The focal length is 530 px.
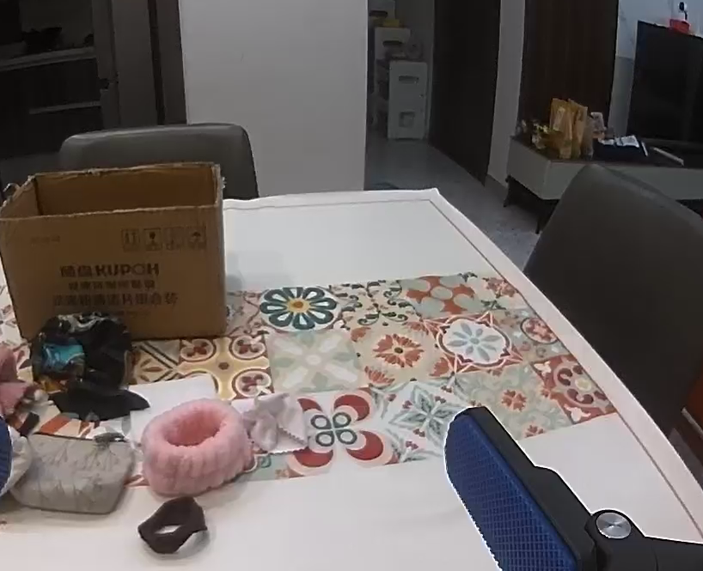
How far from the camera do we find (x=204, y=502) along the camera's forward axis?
0.373 metres

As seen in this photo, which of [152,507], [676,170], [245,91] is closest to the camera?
[152,507]

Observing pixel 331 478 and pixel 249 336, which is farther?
pixel 249 336

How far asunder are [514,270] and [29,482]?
2.079 ft

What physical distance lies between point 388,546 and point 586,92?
9.700 feet

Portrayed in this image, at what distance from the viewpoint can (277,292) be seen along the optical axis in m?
0.642

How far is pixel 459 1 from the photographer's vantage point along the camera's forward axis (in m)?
3.139

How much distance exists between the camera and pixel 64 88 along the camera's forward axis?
9.892 feet

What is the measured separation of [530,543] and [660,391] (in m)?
0.634

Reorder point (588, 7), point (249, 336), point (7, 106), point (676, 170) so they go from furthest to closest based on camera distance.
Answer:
1. point (7, 106)
2. point (676, 170)
3. point (588, 7)
4. point (249, 336)

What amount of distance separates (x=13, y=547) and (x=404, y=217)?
0.719m

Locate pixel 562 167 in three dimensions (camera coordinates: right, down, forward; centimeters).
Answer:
(106.2, -55.3, 242.6)

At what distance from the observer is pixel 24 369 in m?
0.469

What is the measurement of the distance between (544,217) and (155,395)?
2517 mm

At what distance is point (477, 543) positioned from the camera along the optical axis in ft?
1.190

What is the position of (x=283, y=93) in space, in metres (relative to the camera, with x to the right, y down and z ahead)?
(-0.201, -0.612, 1.602)

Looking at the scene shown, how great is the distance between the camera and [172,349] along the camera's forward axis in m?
0.532

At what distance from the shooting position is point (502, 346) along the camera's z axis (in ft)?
1.896

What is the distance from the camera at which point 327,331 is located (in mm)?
584

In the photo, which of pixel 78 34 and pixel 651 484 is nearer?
pixel 651 484

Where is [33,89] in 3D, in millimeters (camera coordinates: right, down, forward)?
(-2114, -1349, 2948)

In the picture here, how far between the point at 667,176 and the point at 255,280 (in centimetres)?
285.3

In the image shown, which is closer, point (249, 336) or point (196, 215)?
point (196, 215)
